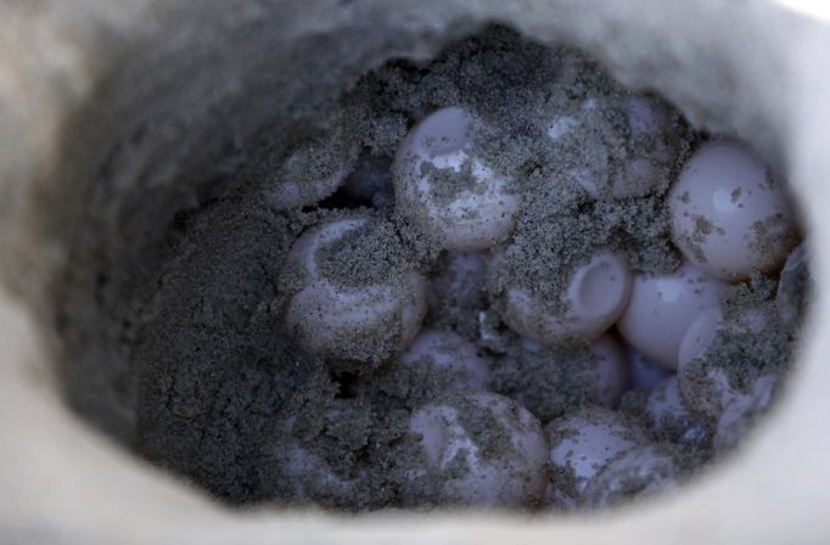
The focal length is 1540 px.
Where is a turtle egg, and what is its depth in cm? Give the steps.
Position in the image: (347, 303)
Opposite edges: (286, 265), (411, 338)
Span in pixels = sqrt((411 - 286)^2 + (338 - 265)^2) = 145 px
Physical span: about 4.2 cm
Depth = focal length * physical span / span in pixels = 1540 * 4.2 / 145 = 44.6 cm
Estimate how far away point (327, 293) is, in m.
0.44
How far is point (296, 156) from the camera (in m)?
0.45
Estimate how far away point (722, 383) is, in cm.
41.3
